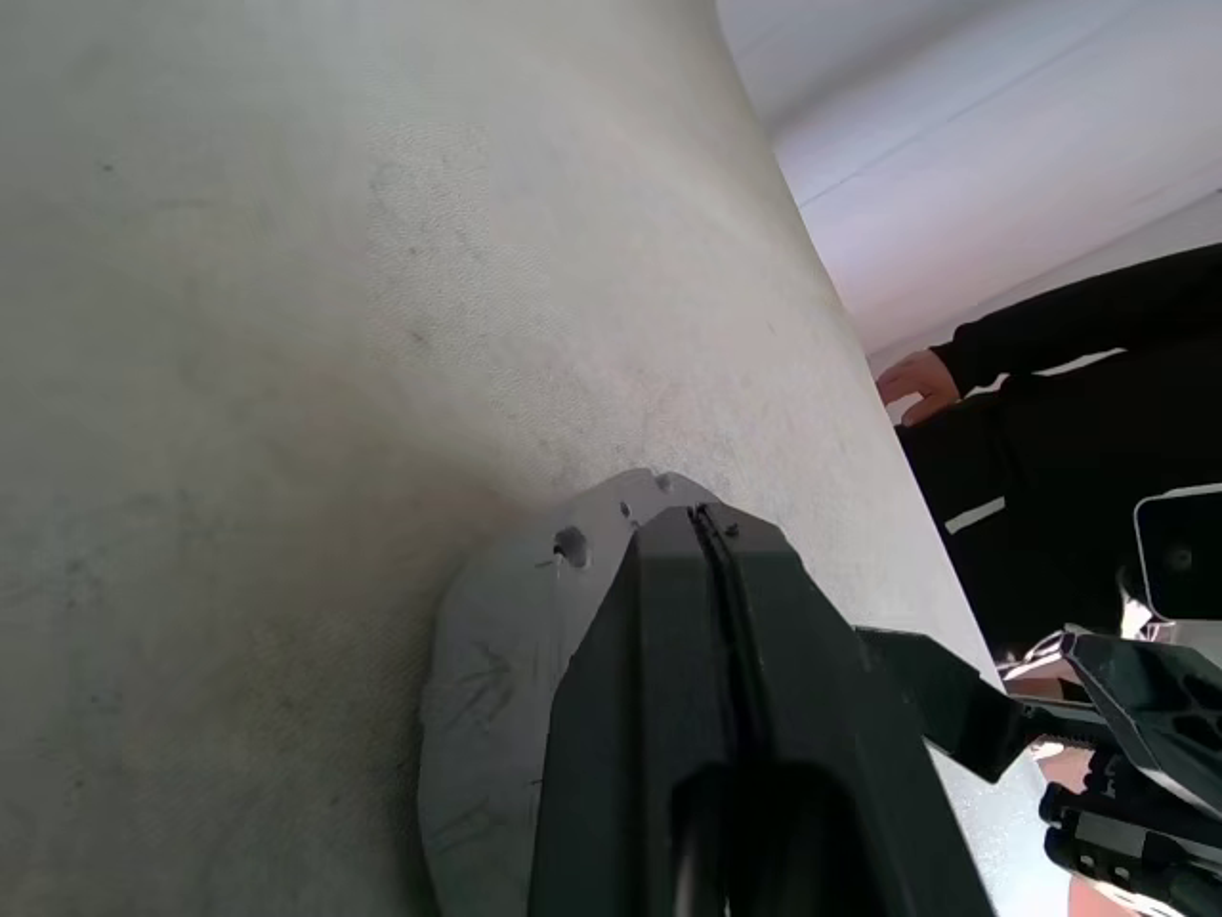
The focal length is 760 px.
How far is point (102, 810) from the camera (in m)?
0.077
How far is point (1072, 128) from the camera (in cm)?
93.2
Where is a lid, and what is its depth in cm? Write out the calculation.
Pixel: (501, 660)
Opposite edges: (430, 871), (613, 478)
Apparent size = √((613 - 430)² + (871 - 478)²) = 434 px
Actual size ≈ 6.3 cm
Depth = focal length × actual size / apparent size = 760 × 6.3 / 434 = 11.0 cm
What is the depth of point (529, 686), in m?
0.107
